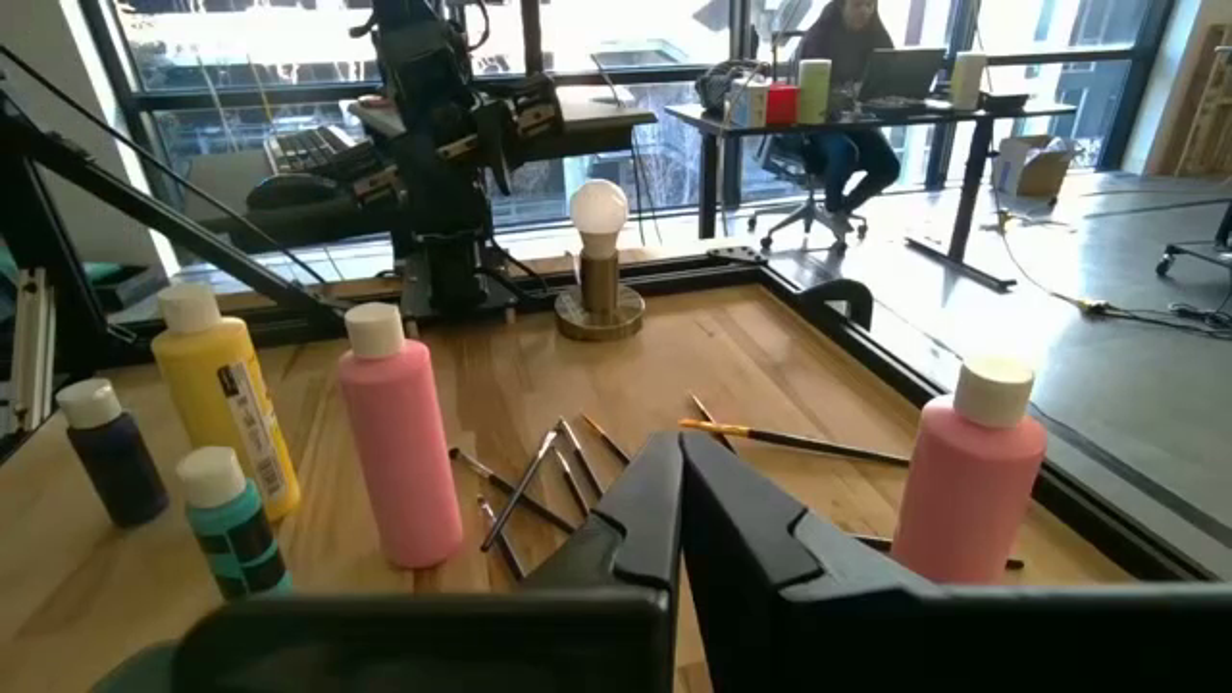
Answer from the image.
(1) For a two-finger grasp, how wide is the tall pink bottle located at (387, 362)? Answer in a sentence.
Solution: For the tall pink bottle located at (387, 362), the width is 4.6 centimeters.
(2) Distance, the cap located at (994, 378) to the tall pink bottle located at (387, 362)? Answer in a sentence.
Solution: The distance from the cap located at (994, 378) to the tall pink bottle located at (387, 362) is 28.2 centimeters.
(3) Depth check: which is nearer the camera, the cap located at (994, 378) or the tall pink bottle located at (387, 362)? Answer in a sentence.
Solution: Comparing the cap located at (994, 378) with the tall pink bottle located at (387, 362), the nearer to the camera is the cap.
